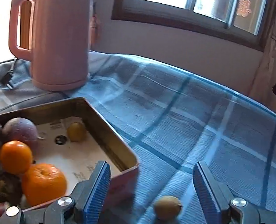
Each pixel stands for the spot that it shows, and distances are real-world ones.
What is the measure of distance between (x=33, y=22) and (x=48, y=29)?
0.048m

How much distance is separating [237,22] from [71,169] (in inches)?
79.93

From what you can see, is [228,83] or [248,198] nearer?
[248,198]

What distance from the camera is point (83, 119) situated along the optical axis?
27.8 centimetres

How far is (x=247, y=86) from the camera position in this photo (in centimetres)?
201.0

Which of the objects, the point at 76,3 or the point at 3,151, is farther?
the point at 76,3

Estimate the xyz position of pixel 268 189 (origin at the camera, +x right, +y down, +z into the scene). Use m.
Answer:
(0.192, 0.115, 0.210)

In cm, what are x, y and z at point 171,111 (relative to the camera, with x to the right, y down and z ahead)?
(5.9, -0.1, 33.1)

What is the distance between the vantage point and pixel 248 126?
0.971 ft

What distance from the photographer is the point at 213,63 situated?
1571 mm

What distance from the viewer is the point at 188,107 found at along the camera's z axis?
33.2 centimetres

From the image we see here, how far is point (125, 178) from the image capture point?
0.531ft

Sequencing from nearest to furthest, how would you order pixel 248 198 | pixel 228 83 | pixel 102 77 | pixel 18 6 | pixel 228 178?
1. pixel 248 198
2. pixel 228 178
3. pixel 18 6
4. pixel 102 77
5. pixel 228 83

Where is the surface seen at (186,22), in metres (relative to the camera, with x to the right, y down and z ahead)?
(0.348, -0.664, 1.234)

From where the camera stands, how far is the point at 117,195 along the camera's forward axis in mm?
168

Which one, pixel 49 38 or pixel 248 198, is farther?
pixel 49 38

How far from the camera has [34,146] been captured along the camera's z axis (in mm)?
196

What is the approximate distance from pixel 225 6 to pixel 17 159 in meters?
1.883

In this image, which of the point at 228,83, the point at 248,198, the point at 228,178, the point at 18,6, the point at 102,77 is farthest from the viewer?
the point at 228,83

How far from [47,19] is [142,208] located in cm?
35.5

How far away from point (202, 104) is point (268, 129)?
138 millimetres

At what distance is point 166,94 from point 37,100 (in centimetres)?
24.5

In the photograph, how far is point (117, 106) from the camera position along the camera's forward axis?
1.103 feet
